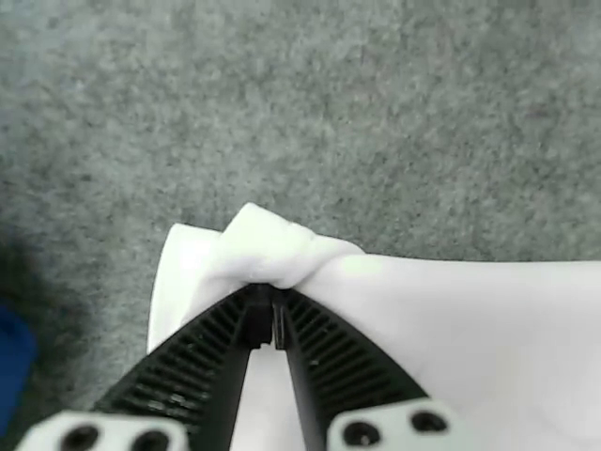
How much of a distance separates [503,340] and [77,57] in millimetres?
139

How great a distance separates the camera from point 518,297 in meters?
0.125

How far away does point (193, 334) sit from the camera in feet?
0.323

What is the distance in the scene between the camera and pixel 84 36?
105 mm

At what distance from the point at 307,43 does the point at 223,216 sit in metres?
0.050

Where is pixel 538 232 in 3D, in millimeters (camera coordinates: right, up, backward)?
(71, -3, -123)

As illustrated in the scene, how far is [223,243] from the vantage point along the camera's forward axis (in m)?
0.115

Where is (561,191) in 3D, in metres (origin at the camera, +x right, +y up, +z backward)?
(0.076, 0.009, -0.121)

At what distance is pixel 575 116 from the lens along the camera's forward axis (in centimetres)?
11.6

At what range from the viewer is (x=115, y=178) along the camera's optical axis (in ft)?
0.369

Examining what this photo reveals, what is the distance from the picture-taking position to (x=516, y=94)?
114 mm

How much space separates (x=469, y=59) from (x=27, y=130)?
0.376ft

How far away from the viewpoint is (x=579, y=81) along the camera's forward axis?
0.115 meters

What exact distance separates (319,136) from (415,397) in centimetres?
6.6

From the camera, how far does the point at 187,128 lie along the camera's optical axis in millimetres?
111

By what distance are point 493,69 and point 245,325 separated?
9.3 cm

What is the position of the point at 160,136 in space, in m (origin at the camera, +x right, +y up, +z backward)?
(-0.034, 0.022, -0.111)

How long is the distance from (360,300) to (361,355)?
0.030 m
